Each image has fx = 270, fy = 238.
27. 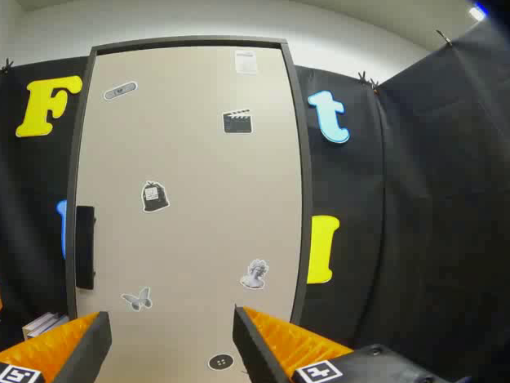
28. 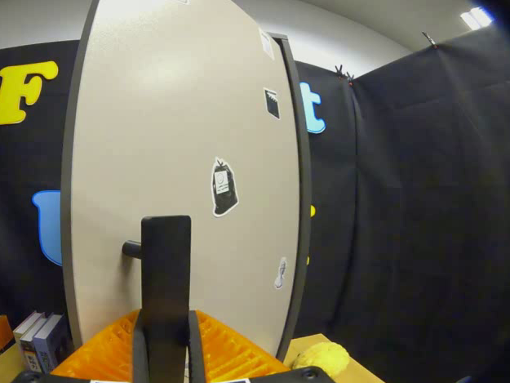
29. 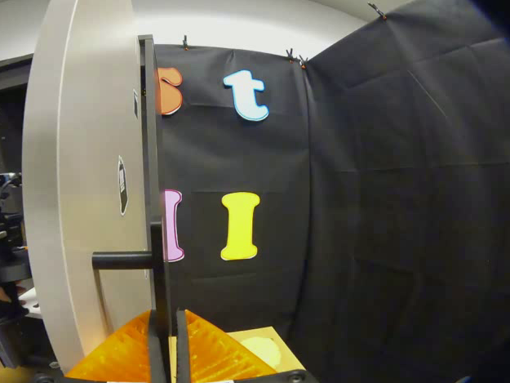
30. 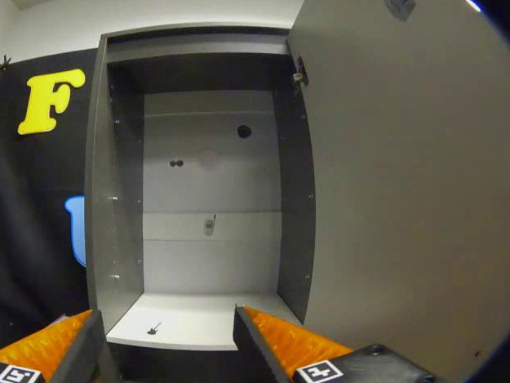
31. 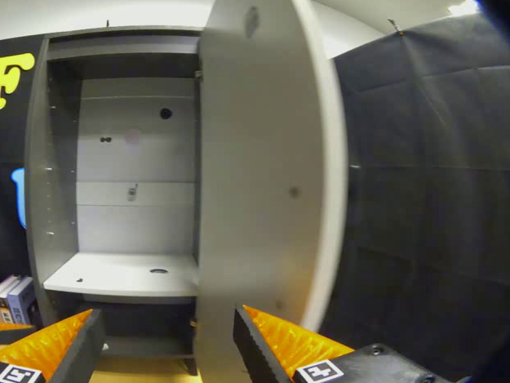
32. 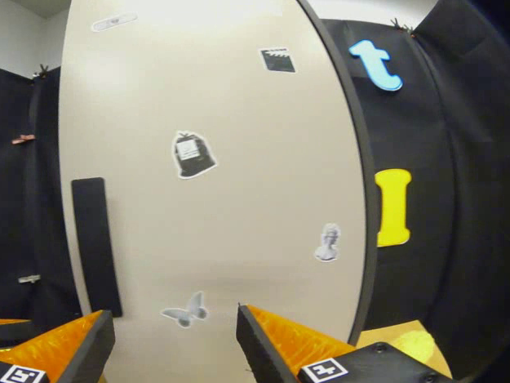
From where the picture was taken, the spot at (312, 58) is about 30.6 cm away.
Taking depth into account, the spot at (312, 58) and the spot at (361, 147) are 14.2 cm apart.
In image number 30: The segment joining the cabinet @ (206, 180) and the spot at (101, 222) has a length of 32.2 cm.
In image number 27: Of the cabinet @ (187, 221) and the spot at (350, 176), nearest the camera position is the cabinet @ (187, 221).
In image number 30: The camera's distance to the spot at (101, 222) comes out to 34.9 cm.
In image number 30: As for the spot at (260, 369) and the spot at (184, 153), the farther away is the spot at (184, 153).
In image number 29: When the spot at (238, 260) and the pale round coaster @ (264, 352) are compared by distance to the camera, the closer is the pale round coaster @ (264, 352).
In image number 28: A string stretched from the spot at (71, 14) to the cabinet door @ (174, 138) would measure 116.6 cm.
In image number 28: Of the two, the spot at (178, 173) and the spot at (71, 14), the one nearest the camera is the spot at (178, 173).
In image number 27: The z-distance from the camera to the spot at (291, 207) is 39.6 cm.
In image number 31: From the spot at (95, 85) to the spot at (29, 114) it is 34.0 cm.
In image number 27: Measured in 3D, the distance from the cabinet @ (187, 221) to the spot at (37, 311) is 90.4 cm.
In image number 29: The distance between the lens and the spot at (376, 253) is 84.9 cm.
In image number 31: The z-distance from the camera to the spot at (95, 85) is 61.1 cm.
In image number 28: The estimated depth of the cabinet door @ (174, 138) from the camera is 17.5 cm.
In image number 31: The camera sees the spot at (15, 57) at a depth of 57.8 cm.
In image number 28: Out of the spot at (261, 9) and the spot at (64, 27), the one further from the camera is the spot at (261, 9).
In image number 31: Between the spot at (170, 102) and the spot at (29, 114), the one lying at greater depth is the spot at (170, 102).
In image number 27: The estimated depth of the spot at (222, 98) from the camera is 40.2 cm.
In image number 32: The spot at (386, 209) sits 83.5 cm from the camera.
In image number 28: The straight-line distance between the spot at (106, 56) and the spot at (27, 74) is 91.7 cm.
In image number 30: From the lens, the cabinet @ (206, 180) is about 63.8 cm away.
